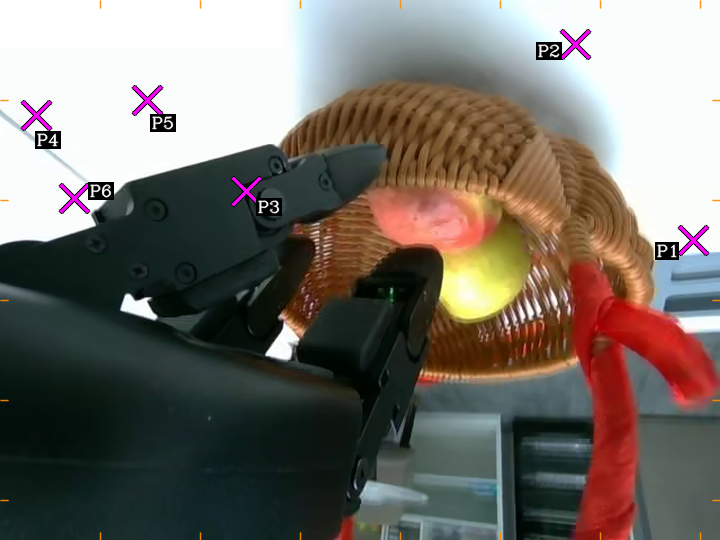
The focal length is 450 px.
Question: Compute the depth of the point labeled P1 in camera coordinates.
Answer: about 27.0cm

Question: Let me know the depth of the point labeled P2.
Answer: about 18.5cm

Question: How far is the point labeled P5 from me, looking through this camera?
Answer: about 24.4cm

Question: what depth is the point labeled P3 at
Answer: about 8.6cm

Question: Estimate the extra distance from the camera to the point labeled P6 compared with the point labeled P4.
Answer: about 6.7cm

